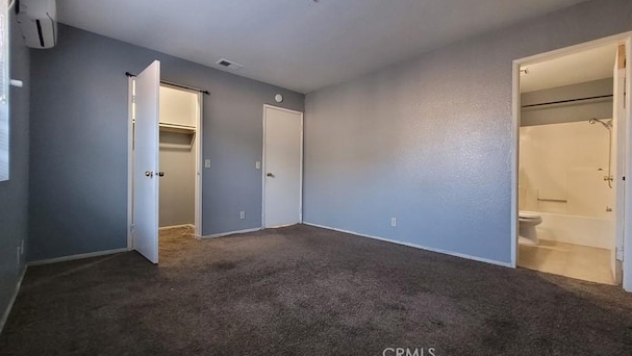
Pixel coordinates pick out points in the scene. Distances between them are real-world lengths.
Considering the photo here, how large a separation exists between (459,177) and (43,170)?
435cm

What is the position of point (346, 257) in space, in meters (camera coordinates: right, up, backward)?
(0.34, -0.88, -3.03)

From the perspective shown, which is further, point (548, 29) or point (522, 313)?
point (548, 29)

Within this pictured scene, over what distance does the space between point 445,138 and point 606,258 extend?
2332mm

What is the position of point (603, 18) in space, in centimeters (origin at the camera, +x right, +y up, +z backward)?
(243, 135, -226)

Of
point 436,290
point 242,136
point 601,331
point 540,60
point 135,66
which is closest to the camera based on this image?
point 601,331

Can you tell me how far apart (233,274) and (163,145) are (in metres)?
3.14

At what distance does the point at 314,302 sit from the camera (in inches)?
77.4

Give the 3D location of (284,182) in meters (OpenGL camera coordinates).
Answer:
(-0.55, -0.08, -4.88)

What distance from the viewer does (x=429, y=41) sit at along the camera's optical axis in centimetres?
306

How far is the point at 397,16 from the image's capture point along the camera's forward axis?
2.57m

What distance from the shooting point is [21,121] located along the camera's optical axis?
2.31 m

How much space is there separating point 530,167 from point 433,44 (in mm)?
3334

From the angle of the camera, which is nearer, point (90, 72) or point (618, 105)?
point (618, 105)

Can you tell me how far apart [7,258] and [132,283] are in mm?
767

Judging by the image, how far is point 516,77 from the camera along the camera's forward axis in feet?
8.87

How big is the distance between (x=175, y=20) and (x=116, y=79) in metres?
1.09

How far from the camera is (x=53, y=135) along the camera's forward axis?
2815 millimetres

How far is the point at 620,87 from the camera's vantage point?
2.35m

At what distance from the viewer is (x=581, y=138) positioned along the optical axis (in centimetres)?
435

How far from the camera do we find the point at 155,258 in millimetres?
2763

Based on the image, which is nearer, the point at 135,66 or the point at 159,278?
the point at 159,278

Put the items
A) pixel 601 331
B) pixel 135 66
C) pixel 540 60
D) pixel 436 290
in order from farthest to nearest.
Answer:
pixel 135 66
pixel 540 60
pixel 436 290
pixel 601 331
